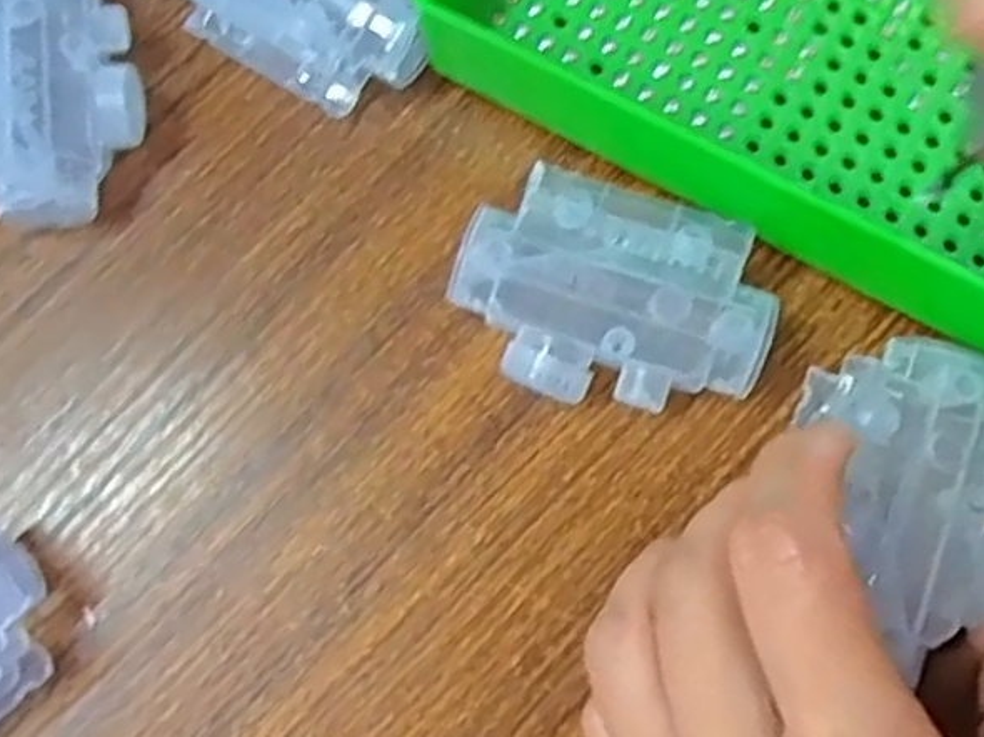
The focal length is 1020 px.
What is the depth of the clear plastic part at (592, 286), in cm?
23.4
